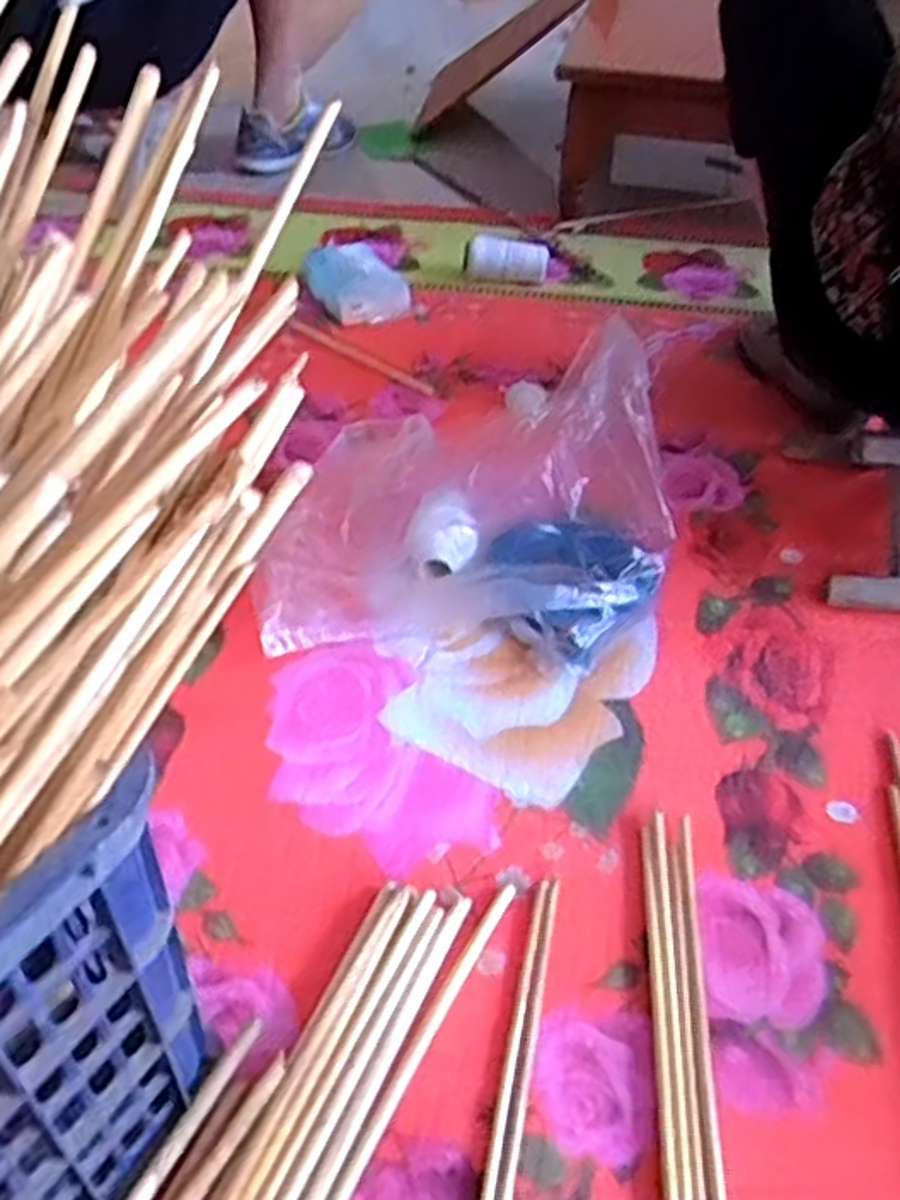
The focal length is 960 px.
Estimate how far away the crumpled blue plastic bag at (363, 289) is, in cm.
123.4
